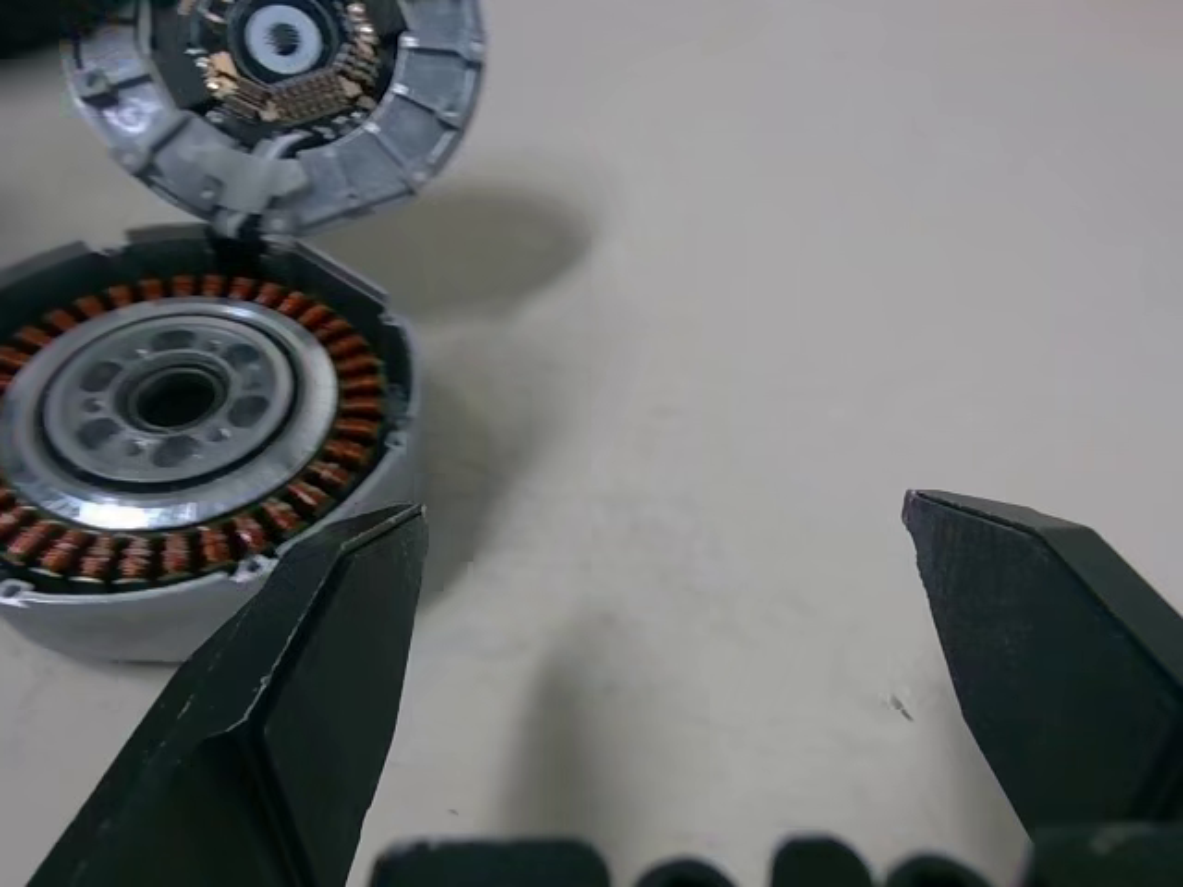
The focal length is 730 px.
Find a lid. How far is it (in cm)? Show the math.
Pixel: (285, 119)
Edges: (87, 119), (468, 119)
Size in pixels = 468 - 87 = 381 px
Physical size ~ 8.3 cm
Distance from the camera = focal length * physical size / size in pixels = 730 * 8.3 / 381 = 15.9 cm
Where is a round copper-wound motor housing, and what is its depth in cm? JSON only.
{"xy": [211, 396], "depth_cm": 14.6}
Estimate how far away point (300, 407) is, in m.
0.145
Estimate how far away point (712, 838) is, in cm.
12.8
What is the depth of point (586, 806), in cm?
12.9
